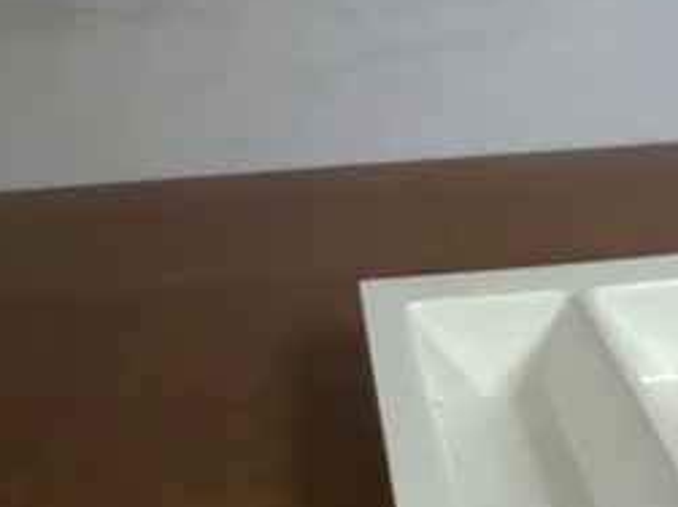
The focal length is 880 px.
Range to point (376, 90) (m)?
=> approx. 0.592 m
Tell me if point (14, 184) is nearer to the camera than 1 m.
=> yes
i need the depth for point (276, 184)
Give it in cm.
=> approx. 59.4 cm
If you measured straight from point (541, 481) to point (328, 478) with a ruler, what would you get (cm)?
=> approx. 8.4 cm
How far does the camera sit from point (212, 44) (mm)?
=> approx. 572 mm
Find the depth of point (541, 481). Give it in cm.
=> approx. 34.1 cm
